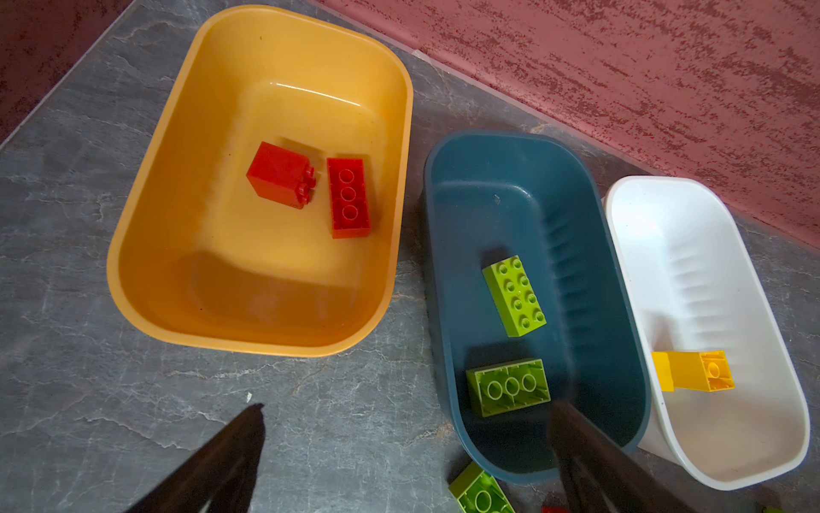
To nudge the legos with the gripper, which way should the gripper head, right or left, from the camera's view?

left

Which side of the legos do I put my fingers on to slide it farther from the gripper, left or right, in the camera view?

right

